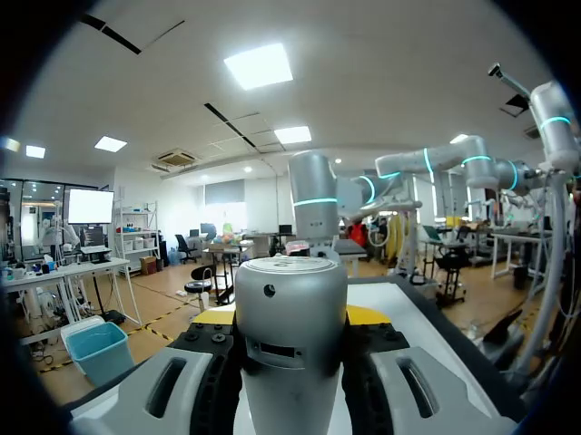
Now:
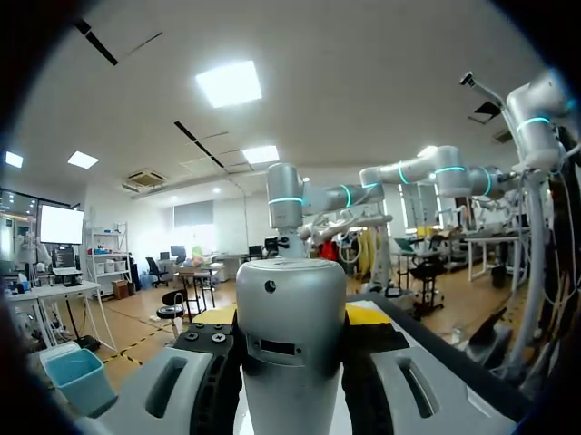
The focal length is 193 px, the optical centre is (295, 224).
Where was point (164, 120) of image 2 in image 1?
[193, 102]
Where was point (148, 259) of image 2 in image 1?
[177, 236]
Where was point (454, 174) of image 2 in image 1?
[481, 164]
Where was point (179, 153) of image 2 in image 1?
[209, 134]
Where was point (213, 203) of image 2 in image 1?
[245, 182]
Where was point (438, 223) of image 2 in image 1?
[466, 214]
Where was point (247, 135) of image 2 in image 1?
[278, 116]
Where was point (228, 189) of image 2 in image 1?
[259, 169]
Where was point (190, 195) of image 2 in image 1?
[221, 174]
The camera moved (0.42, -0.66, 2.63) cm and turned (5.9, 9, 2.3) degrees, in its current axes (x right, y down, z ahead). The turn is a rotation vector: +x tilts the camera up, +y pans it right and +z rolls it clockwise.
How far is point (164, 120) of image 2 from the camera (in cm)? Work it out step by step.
Same point in image 1: (193, 102)
Lens distortion: too large to triangulate
Depth ≈ 173.4 cm
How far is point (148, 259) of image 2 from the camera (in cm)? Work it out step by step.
Same point in image 1: (177, 236)
Lens distortion: too large to triangulate
Depth ≈ 390.1 cm
